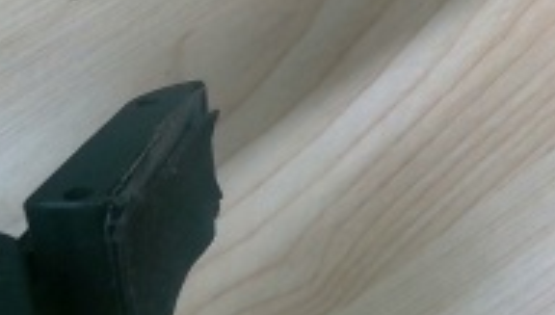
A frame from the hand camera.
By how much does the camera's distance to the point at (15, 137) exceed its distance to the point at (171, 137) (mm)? 87
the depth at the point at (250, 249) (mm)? 168
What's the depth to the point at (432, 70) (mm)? 170
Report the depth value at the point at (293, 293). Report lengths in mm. 164
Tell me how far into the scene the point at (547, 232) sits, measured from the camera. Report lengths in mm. 158
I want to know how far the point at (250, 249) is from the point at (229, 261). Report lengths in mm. 6
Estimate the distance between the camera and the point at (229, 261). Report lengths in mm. 168
